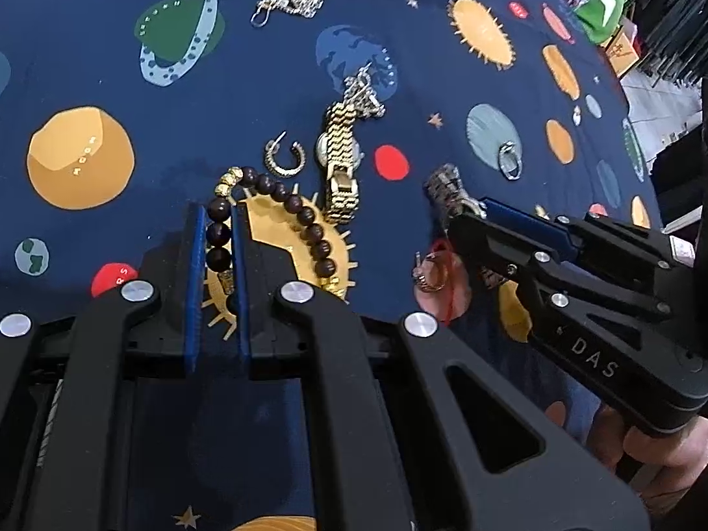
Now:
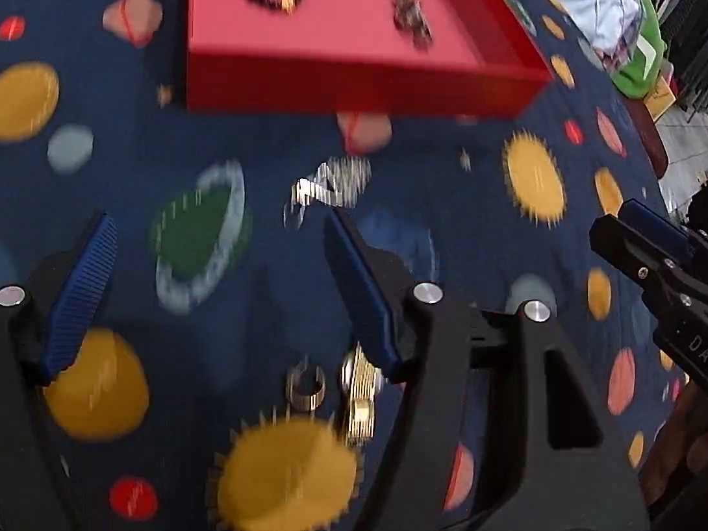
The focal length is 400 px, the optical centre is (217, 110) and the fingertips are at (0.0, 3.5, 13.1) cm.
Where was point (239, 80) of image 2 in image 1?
out of view
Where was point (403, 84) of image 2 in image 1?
out of view
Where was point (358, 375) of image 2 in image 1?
[336, 152]
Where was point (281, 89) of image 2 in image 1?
out of view
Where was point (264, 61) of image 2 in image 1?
out of view
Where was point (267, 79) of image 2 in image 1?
out of view
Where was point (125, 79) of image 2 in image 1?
out of view
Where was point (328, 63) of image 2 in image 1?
out of view
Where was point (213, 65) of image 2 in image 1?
out of view
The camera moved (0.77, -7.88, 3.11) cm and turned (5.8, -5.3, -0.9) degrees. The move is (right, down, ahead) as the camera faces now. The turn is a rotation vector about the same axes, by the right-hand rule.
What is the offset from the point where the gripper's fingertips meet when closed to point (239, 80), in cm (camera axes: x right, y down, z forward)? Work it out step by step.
In image 1: out of view, so can't triangulate
Depth by eye: about 19.6 cm
Right of the camera = (x - centre x) * depth / focal length = (239 - 217) * 19.6 / 400 = 1.1 cm
Down from the camera = (y - centre y) * depth / focal length = (80 - 110) * 19.6 / 400 = -1.5 cm
Offset = (right, down, depth) - fingertips = (1.1, -1.5, 19.6) - (0.0, 3.5, 13.1) = (1.1, -5.0, 6.5) cm
Would the fingertips close on that exact spot? no
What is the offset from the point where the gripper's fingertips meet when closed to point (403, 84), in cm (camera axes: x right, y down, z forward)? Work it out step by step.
In image 1: out of view, so can't triangulate
Depth by eye: about 20.0 cm
Right of the camera: about 10.0 cm
Down from the camera: about -1.4 cm
Offset = (right, down, depth) - fingertips = (10.0, -1.4, 20.0) - (0.0, 3.5, 13.1) = (10.0, -4.9, 6.9) cm
Would the fingertips close on that exact spot? no
